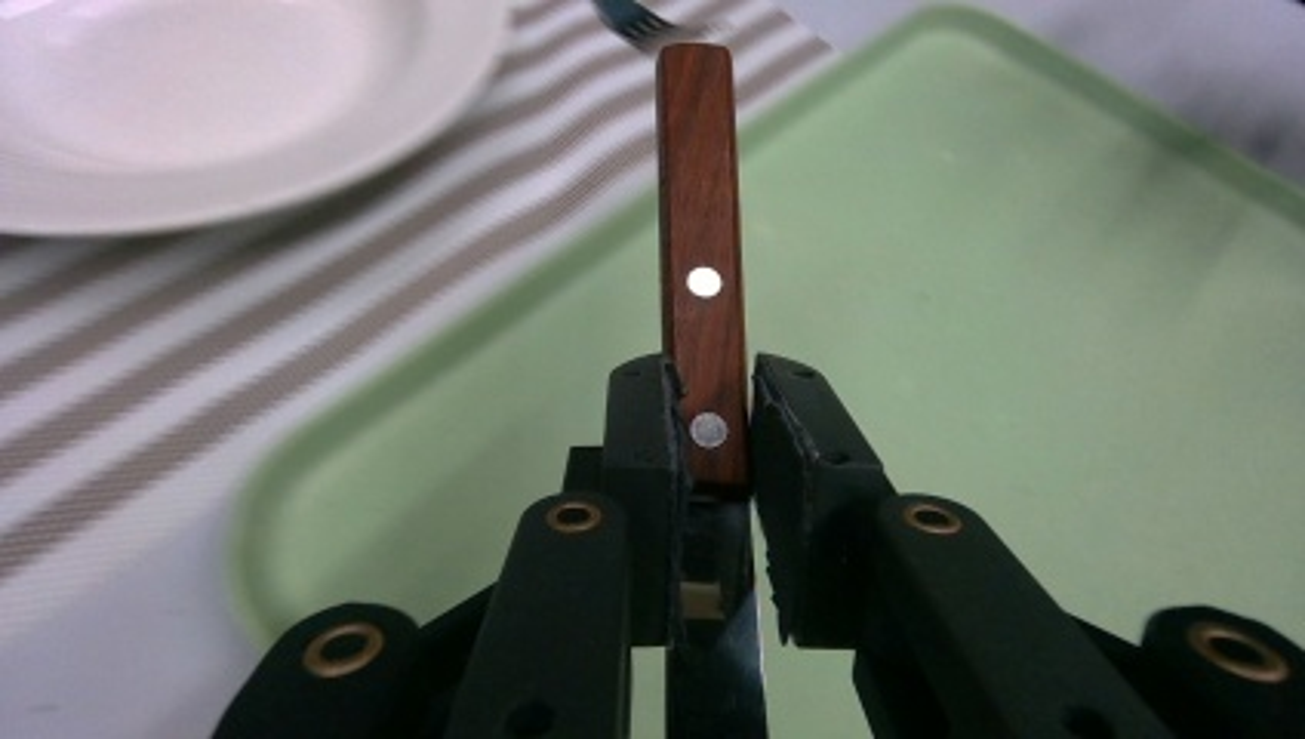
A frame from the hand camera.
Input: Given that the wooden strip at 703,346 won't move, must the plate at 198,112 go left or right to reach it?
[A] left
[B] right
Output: [B] right
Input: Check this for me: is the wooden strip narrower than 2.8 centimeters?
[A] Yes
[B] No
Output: [A] Yes
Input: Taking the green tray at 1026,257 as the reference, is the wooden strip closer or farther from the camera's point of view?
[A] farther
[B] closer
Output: [B] closer
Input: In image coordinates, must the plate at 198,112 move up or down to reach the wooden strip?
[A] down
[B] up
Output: [A] down
